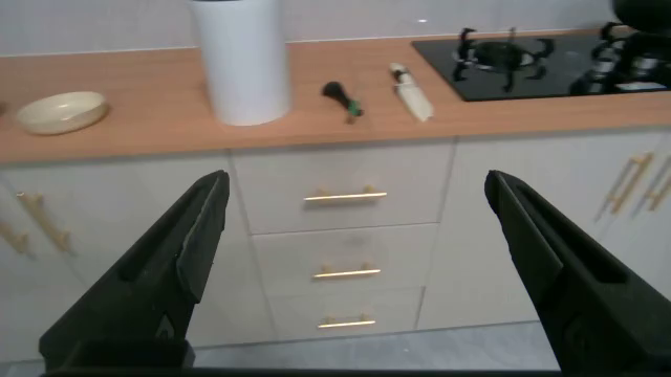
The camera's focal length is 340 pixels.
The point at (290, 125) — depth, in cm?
That's 54.9 centimeters.
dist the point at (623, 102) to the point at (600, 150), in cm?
Approximately 10.0 centimeters.
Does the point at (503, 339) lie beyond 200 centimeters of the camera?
No
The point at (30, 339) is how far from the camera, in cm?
Somewhere near 89.5 centimeters.
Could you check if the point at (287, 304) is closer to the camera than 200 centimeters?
Yes
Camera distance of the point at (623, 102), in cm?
I'd estimate 61.8 centimeters.
